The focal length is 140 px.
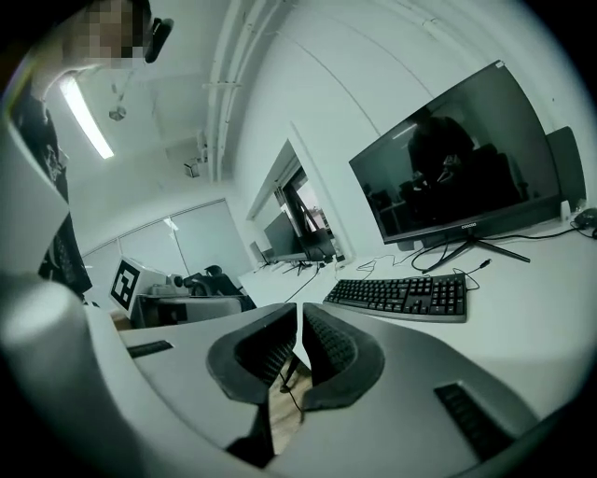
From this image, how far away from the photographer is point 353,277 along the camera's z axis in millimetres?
620

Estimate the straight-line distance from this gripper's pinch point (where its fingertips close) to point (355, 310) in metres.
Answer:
0.363

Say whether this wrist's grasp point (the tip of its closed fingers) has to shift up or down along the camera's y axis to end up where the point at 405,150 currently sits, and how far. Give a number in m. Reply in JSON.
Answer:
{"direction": "up", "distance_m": 0.314}

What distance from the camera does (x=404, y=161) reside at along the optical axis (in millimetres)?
357

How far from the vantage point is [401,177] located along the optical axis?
0.385 metres

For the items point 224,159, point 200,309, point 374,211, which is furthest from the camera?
point 224,159

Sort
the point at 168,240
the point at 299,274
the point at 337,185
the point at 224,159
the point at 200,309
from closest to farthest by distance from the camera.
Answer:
1. the point at 200,309
2. the point at 337,185
3. the point at 299,274
4. the point at 168,240
5. the point at 224,159

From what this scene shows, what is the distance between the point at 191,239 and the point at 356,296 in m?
3.021

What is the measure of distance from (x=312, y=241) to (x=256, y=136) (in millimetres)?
1415

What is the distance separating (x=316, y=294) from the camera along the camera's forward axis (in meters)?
0.626

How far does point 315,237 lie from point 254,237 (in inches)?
86.22

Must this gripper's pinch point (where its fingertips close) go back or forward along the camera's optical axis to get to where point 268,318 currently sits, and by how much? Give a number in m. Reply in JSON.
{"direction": "back", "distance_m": 0.028}

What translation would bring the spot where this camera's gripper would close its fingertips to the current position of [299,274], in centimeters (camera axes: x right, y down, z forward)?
(1.9, 25.1, 96.7)

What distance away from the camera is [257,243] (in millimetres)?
2967

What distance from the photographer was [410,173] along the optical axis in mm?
355

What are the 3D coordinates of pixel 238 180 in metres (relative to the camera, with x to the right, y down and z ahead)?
(-1.159, -1.047, 2.524)

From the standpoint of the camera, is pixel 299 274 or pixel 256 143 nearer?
pixel 299 274

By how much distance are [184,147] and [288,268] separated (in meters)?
3.601

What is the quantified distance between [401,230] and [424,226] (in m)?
0.085

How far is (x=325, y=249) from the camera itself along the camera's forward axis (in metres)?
1.016

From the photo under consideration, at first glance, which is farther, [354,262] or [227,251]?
[227,251]

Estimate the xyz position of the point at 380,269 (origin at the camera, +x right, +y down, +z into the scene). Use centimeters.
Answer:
(35.8, 15.2, 56.2)

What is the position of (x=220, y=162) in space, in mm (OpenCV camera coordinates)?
(-1440, -1332, 2272)

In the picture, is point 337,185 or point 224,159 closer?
point 337,185

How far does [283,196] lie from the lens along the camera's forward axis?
178.7 centimetres

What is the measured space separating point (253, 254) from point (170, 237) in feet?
5.656

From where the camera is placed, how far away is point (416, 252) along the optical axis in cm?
50.1
